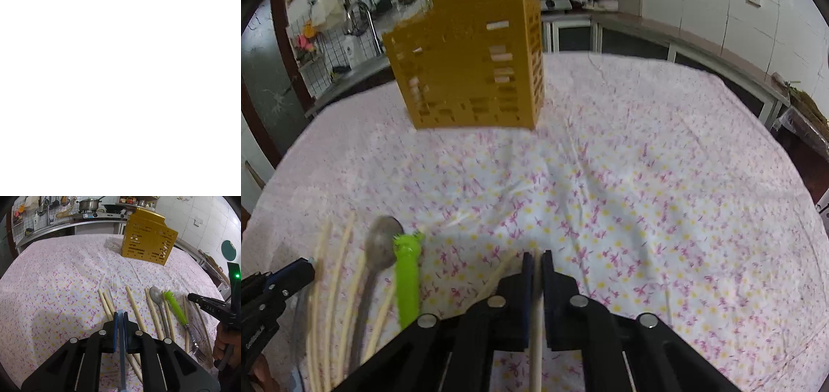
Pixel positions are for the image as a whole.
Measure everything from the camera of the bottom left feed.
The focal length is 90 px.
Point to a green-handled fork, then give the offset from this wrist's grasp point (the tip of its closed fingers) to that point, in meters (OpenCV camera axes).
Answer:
(176, 310), offset (0.111, 0.001, 0.027)

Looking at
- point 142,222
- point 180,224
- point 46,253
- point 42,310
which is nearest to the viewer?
point 42,310

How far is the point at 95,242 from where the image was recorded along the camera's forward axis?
30.0 centimetres

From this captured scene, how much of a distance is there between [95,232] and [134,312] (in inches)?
42.95

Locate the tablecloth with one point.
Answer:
(60, 286)

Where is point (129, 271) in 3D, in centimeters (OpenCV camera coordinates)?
(2.2, -5.2, 22.2)

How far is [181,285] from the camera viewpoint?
0.232 m

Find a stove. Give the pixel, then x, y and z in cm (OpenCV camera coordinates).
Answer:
(102, 215), at (-20.6, -88.7, 78.1)

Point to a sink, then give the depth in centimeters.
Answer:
(55, 225), 61.3 centimeters

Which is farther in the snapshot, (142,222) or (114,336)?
(142,222)

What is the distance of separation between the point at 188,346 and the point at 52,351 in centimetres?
22.7

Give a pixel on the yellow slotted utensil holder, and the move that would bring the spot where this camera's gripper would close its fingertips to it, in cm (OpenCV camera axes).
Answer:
(148, 241), offset (8.1, -18.2, 9.7)

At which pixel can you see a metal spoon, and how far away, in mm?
(155, 295), 171 mm

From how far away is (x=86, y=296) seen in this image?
0.154 metres

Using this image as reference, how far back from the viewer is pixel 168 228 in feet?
0.626

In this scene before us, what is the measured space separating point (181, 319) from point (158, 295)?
2.76 inches

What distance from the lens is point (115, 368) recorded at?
0.090 metres

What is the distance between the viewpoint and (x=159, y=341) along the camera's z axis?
65mm

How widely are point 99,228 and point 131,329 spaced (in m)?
1.155

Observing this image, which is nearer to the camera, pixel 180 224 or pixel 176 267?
pixel 176 267

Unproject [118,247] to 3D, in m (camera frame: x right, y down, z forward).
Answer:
(-0.006, -0.158, 0.303)

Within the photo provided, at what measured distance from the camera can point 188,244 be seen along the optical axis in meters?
0.956

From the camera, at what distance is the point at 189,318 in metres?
0.160
